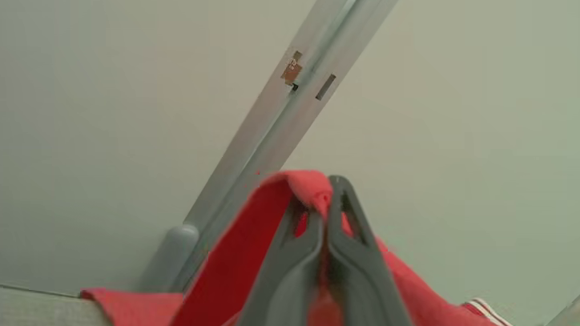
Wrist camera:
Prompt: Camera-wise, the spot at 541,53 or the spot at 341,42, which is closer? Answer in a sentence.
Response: Of the two, the spot at 541,53 and the spot at 341,42, the one nearest the camera is the spot at 341,42.

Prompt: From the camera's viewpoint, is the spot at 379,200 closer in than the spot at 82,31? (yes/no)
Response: No.

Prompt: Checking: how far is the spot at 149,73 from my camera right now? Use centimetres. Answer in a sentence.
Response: The spot at 149,73 is at a depth of 40.0 cm.

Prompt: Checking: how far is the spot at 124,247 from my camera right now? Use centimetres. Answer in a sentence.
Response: The scene depth at the spot at 124,247 is 49.6 cm.

